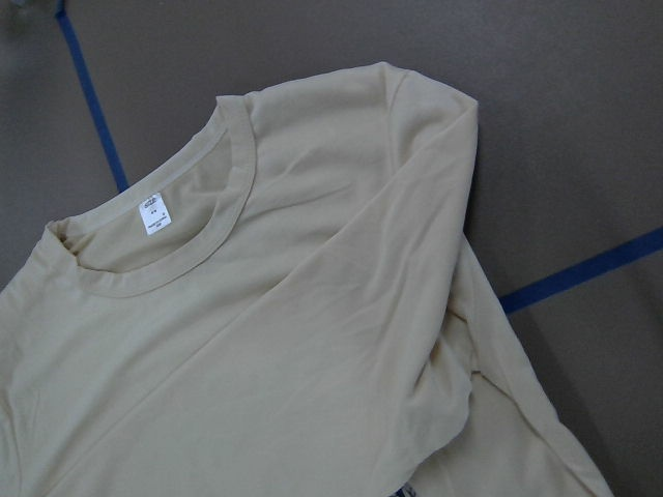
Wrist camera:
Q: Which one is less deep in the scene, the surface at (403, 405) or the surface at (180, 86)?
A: surface at (403, 405)
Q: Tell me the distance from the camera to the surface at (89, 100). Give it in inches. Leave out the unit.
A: 14.5
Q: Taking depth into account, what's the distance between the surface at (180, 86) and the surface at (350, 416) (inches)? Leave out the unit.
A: 9.9
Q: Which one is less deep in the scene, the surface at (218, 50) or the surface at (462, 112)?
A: surface at (462, 112)
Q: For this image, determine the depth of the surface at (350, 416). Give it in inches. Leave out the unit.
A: 10.9
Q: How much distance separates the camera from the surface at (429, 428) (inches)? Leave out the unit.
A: 9.8
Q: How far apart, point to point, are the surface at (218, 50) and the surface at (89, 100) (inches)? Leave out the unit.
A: 4.6
